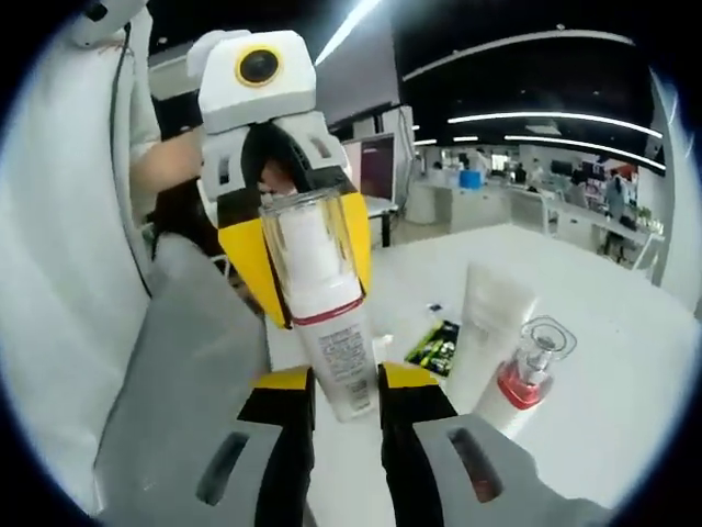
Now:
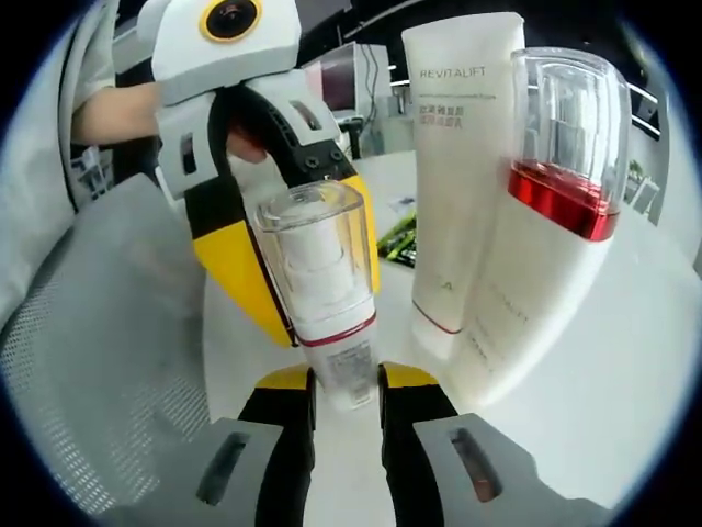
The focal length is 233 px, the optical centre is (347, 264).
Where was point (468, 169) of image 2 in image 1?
[482, 363]
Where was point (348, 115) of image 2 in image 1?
[385, 206]
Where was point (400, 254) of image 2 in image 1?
[431, 362]
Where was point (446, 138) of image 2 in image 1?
[476, 346]
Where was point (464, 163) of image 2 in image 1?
[481, 359]
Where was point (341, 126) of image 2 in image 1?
[378, 216]
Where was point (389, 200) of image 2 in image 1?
[419, 305]
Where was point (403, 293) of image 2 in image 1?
hidden
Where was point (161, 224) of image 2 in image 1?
[227, 309]
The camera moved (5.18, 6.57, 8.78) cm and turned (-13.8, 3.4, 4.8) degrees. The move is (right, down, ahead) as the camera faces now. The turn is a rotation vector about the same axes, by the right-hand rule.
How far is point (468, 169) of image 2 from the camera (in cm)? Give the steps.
Match in image 1: (482, 363)
Lens distortion: too large to triangulate
Estimated depth ≈ 7.4 cm
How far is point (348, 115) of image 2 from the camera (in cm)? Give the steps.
Match in image 1: (385, 206)
Lens distortion: too large to triangulate
Estimated depth ≈ 56.0 cm
